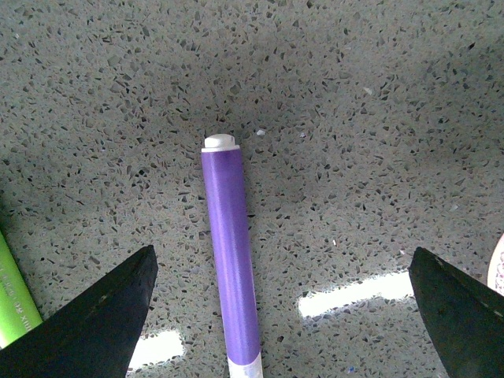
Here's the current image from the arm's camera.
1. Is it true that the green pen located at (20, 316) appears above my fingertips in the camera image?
No.
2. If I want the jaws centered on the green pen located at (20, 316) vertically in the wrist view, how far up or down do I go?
Down: 1.6 inches.
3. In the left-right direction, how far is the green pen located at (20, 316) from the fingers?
Left: 4.1 inches.
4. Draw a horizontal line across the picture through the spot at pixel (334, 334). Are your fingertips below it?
No.
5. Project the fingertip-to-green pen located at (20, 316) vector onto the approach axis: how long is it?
0.4 inches.
